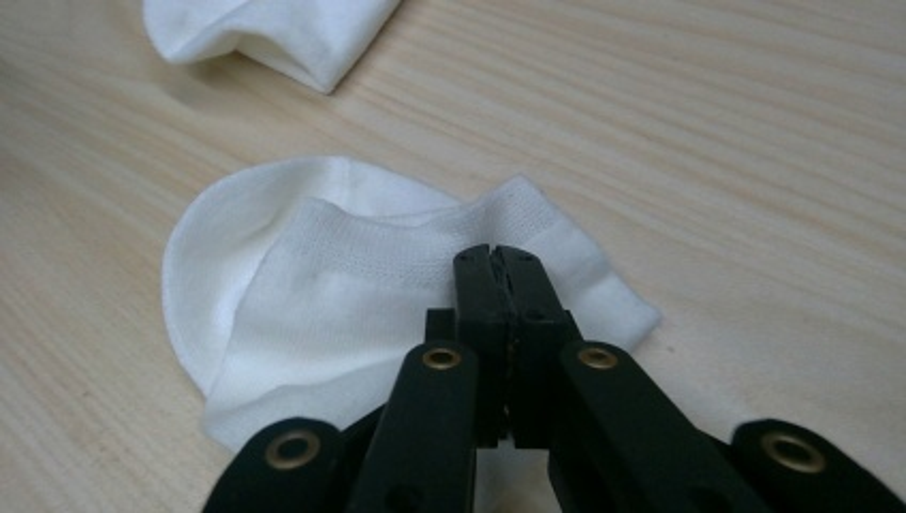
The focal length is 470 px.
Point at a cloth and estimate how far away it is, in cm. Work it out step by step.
Location: (306, 37)
Edges: (157, 47), (366, 47)
Apparent size = 366 - 157 = 209 px
Physical size ≈ 6.8 cm
Distance from the camera = focal length * physical size / apparent size = 470 * 6.8 / 209 = 15.3 cm
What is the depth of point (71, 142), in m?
0.156
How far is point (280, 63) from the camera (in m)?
0.155
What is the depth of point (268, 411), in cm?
8.6
